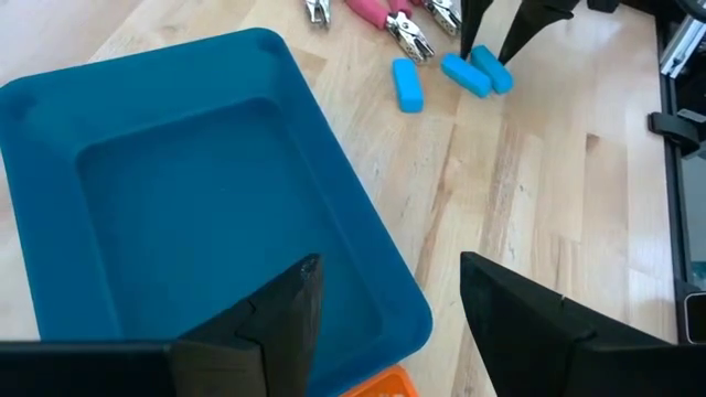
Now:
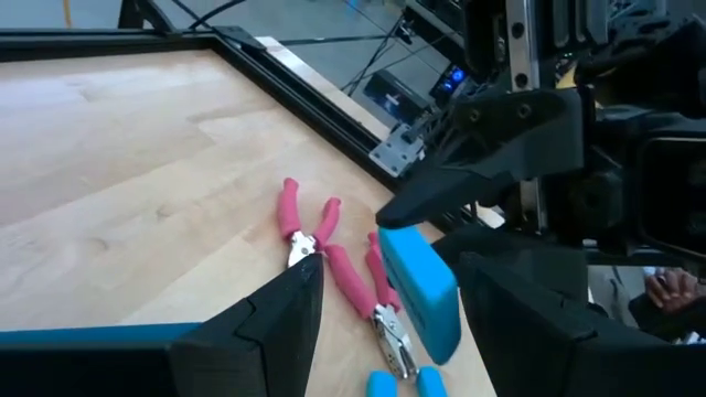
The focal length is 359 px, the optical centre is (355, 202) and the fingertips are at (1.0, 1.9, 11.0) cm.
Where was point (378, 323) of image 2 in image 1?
[394, 29]
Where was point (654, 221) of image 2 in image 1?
out of view
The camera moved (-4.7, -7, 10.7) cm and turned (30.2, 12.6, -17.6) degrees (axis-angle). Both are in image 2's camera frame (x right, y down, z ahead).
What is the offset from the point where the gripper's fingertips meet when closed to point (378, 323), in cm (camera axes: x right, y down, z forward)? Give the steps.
Same point in image 1: (394, 29)
Lens distortion: small
With the camera's turn undone = (394, 29) rotated by (-30.2, -12.6, 17.6) degrees = (332, 234)
Shift in y = 234 − 323 = -89 px
Pixels from centre = 234 − 202 = 32 px
Depth = (focal length × move down − pixels from centre × move ahead) ÷ shift = (359 × (-7) − 32 × 10.7) ÷ (-89) = (-2513 − 342.4) ÷ (-89) = -2855.4 ÷ (-89) = 32.1 cm
Right of the camera = (x − centre x) × depth ÷ focal length = (378 − 355) × 32.1 ÷ 359 = 2.1 cm
Down from the camera = (y − centre y) × depth ÷ focal length = (323 − 202) × 32.1 ÷ 359 = 10.8 cm
Offset = (right, down, depth) − fingertips = (2.1, 10.8, 32.1) − (1.0, 1.9, 11.0) = (1.1, 8.9, 21.1) cm
Between the fingers? no
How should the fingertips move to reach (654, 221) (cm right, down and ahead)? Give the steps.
Same point in image 1: out of view, so can't triangulate
Estimated depth ≈ 13.7 cm
Right of the camera ≈ 11.6 cm
Down from the camera ≈ 0.7 cm
Offset = (right, down, depth) − fingertips = (11.6, 0.7, 13.7) − (1.0, 1.9, 11.0) = (10.6, -1.2, 2.7) cm
Between the fingers? no
